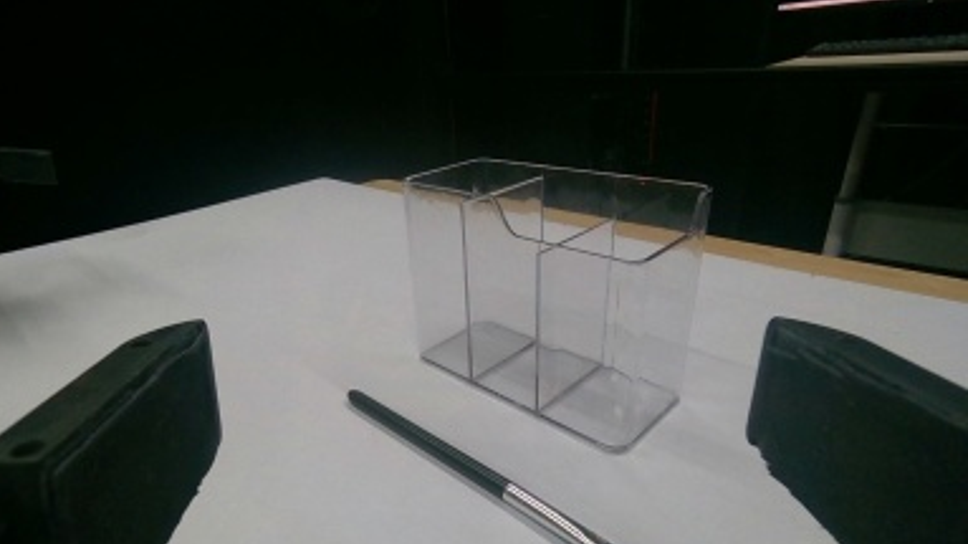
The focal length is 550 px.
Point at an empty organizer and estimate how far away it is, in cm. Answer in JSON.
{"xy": [554, 294], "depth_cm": 22.1}
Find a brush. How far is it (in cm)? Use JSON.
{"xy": [478, 474], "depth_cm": 21.8}
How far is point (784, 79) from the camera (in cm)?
95.4
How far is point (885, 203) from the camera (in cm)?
137.2
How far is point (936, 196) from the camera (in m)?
1.317
